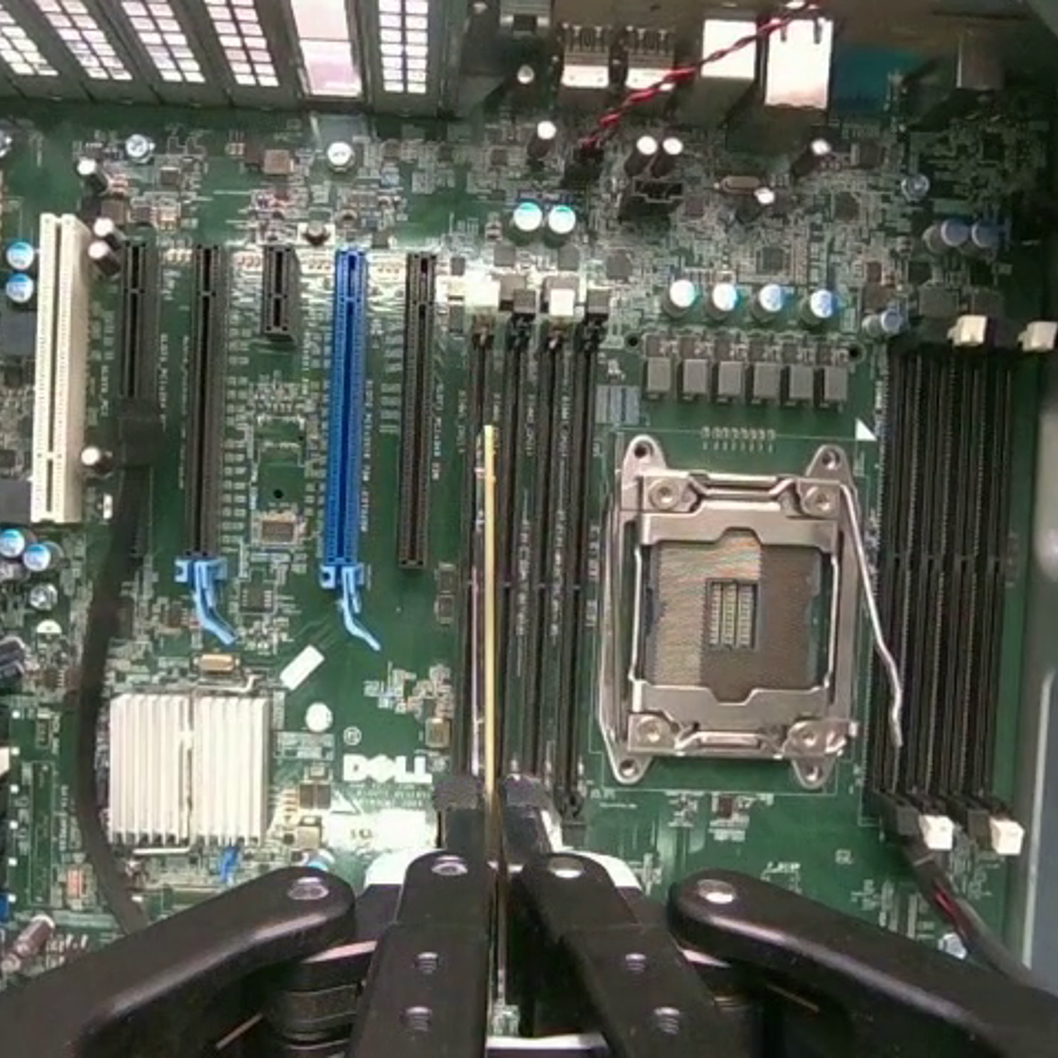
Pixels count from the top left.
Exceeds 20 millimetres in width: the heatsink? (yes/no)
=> yes
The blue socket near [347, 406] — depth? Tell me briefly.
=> Looks like 250 millimetres.
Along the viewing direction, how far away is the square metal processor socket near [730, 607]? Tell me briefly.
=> Roughly 256 millimetres from the viewpoint.
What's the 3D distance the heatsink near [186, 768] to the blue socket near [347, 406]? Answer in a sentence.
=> The distance is about 115 millimetres.
